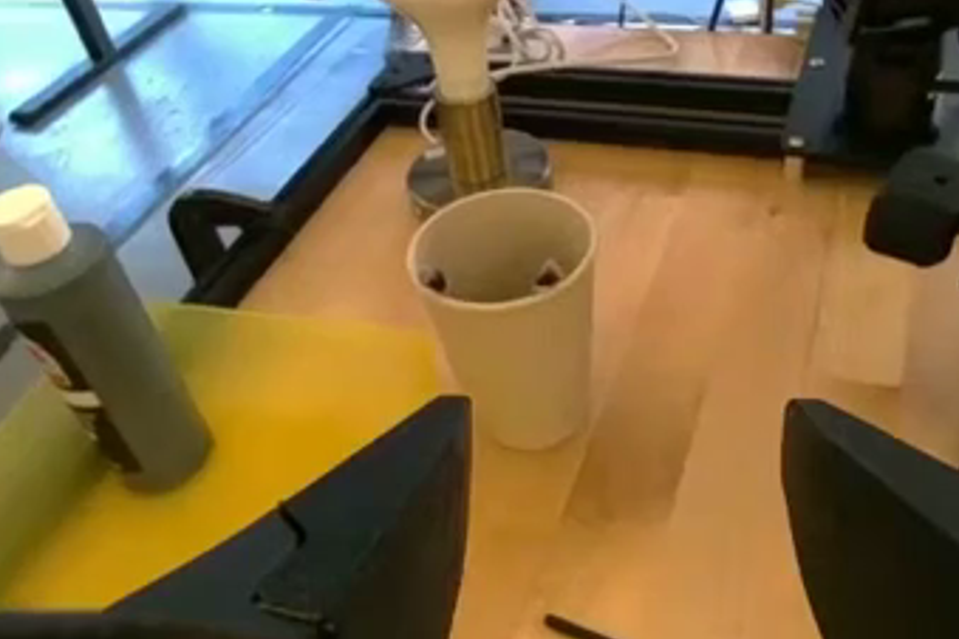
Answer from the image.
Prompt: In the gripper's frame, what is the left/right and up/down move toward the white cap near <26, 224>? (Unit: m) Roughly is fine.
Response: You'd move 0.22m left and 0.05m down.

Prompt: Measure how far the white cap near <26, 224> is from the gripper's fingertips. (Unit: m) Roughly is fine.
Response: Looks like 0.33m.

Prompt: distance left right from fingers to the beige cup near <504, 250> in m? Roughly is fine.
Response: From here, 0.03m left.

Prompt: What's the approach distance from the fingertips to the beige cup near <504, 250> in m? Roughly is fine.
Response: About 0.32m along the axis.

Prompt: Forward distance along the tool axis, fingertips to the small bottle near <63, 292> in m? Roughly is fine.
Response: Roughly 0.25m.

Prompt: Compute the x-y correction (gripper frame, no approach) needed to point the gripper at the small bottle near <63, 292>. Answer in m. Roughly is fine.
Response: You'd move 0.21m left and 0.08m down.

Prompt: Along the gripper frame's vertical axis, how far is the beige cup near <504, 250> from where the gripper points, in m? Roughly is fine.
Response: The gripper should go 0.08m down.

